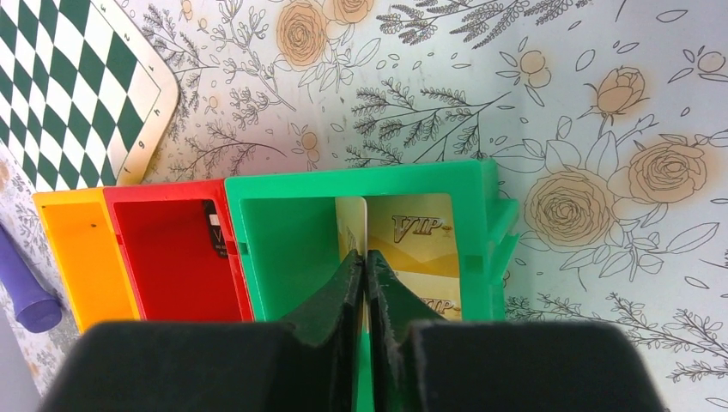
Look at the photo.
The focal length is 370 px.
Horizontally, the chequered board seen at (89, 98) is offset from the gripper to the left.
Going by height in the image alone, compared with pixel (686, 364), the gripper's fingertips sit higher.
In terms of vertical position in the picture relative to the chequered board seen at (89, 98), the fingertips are further down.
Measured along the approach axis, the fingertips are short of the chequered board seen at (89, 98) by 23.6 centimeters.
